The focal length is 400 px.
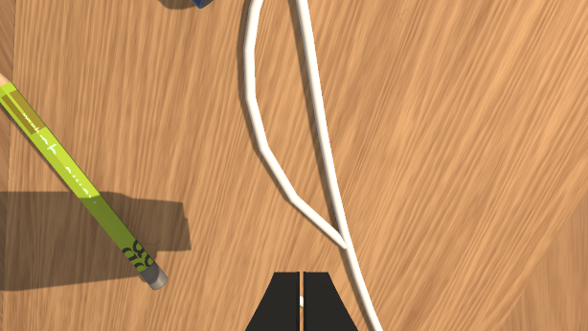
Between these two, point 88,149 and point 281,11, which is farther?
point 88,149

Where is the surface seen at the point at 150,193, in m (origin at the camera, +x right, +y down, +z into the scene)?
(-0.063, 0.012, 0.179)

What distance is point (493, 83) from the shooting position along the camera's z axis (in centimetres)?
15.9

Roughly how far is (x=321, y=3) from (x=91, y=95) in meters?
0.098

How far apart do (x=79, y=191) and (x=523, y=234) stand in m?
0.196

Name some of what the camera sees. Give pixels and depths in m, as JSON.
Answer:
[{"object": "pencil", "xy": [75, 177], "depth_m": 0.169}]

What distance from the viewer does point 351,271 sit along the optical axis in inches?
7.44

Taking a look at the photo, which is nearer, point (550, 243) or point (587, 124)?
point (587, 124)

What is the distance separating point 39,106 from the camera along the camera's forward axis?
0.543 ft

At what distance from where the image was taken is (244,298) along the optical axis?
200 millimetres

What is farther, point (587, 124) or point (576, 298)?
point (576, 298)

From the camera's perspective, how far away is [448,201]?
0.178m

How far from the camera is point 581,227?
0.182 m

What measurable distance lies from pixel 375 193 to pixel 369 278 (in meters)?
0.045

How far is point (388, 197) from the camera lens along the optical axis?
7.00 inches

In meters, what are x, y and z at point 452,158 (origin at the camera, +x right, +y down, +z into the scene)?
(0.067, -0.003, 0.170)

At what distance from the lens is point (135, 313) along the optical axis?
0.670ft

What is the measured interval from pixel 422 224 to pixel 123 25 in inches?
5.87
